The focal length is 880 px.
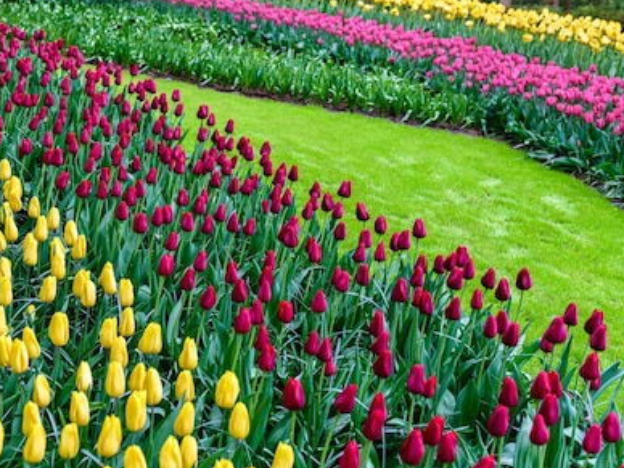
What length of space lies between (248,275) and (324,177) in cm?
302

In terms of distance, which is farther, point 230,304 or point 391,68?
point 391,68

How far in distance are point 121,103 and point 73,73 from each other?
868 mm

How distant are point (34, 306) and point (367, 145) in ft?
16.7

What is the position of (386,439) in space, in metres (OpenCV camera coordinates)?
(0.23, 0.63, 2.73)

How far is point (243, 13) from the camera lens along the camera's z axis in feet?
39.2

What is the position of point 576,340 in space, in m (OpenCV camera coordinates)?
(1.29, 0.52, 4.39)

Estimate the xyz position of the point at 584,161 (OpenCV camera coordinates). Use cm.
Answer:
(224, -60, 736)

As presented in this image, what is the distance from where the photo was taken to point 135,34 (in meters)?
10.3

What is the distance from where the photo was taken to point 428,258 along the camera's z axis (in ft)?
16.9

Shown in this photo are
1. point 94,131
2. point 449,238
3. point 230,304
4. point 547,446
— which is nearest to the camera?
point 547,446

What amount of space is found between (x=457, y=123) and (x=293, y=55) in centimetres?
304

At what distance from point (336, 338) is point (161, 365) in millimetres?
638

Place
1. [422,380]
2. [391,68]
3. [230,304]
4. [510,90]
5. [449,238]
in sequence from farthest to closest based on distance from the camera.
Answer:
[391,68] > [510,90] > [449,238] > [230,304] > [422,380]

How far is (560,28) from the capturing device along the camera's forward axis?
39.5 feet

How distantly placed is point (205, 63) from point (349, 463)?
8082 mm

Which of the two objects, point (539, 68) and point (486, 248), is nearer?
point (486, 248)

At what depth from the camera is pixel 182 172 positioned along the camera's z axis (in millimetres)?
4065

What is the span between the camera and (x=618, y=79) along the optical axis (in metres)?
8.63

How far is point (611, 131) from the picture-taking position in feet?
24.2

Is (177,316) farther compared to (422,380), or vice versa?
(177,316)

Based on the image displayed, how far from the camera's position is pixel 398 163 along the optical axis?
7255mm

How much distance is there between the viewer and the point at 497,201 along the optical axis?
6.62m
